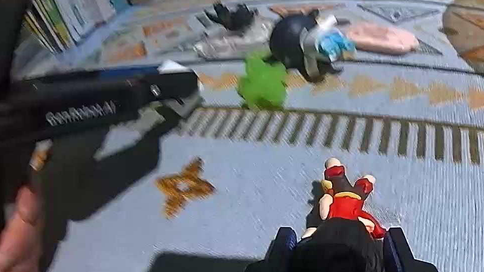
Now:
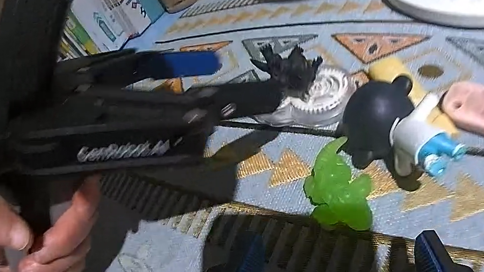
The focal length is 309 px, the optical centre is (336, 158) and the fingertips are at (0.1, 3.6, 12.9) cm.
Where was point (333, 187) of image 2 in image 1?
[256, 78]
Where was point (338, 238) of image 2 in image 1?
[259, 113]
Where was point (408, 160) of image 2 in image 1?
[314, 58]
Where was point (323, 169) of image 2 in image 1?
[250, 68]
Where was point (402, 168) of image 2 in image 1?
[310, 68]
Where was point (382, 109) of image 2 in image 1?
[295, 27]
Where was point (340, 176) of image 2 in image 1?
[262, 71]
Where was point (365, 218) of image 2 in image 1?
[279, 93]
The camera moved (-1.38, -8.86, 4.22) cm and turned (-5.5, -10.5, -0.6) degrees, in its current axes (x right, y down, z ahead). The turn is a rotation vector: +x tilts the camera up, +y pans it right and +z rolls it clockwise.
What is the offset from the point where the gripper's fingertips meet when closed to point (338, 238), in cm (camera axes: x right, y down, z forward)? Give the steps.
Match in image 1: (259, 113)
Lens distortion: small
Without the rotation = (259, 113) rotated by (5.5, 10.5, 0.6) degrees = (317, 83)
Shift in y = 83 - 238 = -155 px
Pixels from centre = 83 - 158 = -75 px
Depth = (focal length * move down - pixels from centre * move ahead) / shift = (309 * (-8.86) - (-75) * 4.22) / (-155) = (-2737.74 - (-316.5)) / (-155) = -2421.24 / (-155) = 15.6 cm
Right of the camera ≈ 0.1 cm
Down from the camera ≈ 4.2 cm
From the fingertips = (right, down, depth) - fingertips = (0.1, 4.2, 15.6) - (0.1, 3.6, 12.9) = (0.0, 0.6, 2.7) cm
Between the fingers? no
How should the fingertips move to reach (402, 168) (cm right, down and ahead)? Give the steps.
Match in image 1: (310, 68)
Lens distortion: small
Without the rotation = (310, 68) rotated by (5.5, 10.5, 0.6) degrees = (368, 35)
Shift in y = 35 - 168 = -133 px
Pixels from centre = 35 - 158 = -123 px
Depth = (focal length * move down - pixels from centre * move ahead) / shift = (309 * (-8.86) - (-123) * 4.22) / (-133) = (-2737.74 - (-519.06)) / (-133) = -2218.68 / (-133) = 16.7 cm
Right of the camera = (x - centre x) * depth / focal length = (402 - 336) * 16.7 / 309 = 3.6 cm
Down from the camera = (y - centre y) * depth / focal length = (168 - 158) * 16.7 / 309 = 0.5 cm
From the fingertips = (right, down, depth) - fingertips = (3.6, 0.5, 16.7) - (0.1, 3.6, 12.9) = (3.5, -3.1, 3.8) cm
Between the fingers? no
